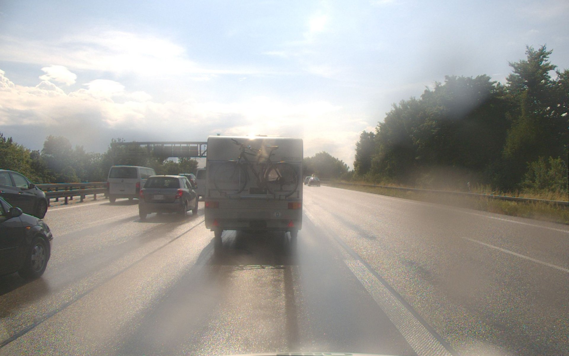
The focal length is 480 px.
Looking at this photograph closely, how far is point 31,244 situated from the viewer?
6.70m

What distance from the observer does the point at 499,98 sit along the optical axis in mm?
33365

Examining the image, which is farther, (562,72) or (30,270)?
(562,72)

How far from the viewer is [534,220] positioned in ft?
59.0

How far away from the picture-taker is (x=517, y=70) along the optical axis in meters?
32.1

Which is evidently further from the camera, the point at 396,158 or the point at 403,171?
the point at 396,158

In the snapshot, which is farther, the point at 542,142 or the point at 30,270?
the point at 542,142

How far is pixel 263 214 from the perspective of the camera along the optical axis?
34.0 feet

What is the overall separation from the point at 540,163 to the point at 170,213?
65.3 ft

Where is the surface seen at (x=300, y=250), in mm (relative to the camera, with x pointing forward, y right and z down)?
(10231, 251, 1533)

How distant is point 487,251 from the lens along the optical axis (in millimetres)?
10130

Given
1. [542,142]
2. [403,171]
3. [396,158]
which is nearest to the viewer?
[542,142]

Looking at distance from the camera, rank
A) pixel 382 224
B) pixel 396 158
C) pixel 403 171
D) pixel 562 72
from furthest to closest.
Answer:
pixel 396 158
pixel 403 171
pixel 562 72
pixel 382 224

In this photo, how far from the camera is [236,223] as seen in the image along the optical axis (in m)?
10.3

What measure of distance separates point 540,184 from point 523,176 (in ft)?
9.87

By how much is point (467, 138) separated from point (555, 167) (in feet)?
34.7

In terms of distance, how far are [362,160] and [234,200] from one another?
6884 cm

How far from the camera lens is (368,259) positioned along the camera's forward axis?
8864 millimetres

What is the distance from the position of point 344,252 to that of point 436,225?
6.80m

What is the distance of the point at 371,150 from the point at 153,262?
7056 centimetres

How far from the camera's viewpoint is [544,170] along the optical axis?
25.4 m

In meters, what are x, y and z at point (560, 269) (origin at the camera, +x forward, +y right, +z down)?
(8.12, 4.60, 1.52)

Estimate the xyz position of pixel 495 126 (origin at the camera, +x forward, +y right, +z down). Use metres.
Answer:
(32.64, 14.07, -3.14)
